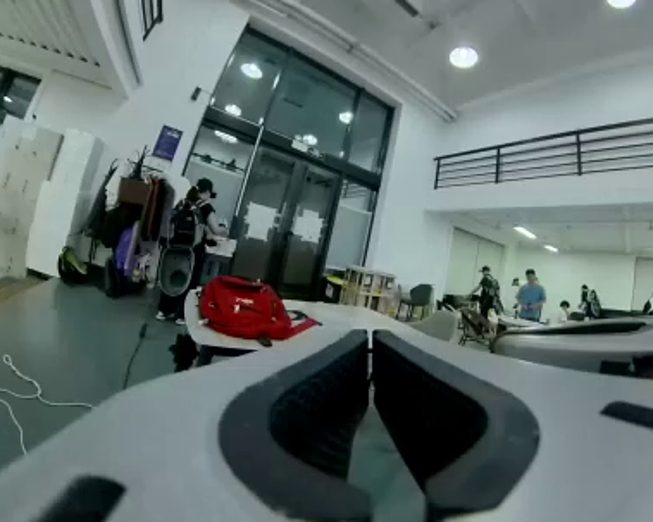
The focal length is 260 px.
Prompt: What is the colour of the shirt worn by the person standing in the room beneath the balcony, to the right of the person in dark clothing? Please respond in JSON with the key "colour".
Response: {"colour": "blue"}

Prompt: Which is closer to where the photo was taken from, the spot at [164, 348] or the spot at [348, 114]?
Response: The spot at [164, 348].

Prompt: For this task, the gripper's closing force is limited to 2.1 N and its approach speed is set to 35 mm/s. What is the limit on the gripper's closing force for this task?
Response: 2.1 N

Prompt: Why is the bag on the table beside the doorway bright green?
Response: It is red, not green.

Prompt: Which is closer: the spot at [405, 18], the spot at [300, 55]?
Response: The spot at [405, 18].

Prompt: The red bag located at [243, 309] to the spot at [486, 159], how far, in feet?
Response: ~16.8 ft.

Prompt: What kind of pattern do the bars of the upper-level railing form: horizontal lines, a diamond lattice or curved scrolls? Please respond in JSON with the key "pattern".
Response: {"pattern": "horizontal lines"}

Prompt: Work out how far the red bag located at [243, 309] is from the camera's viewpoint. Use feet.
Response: ~3.4 ft.

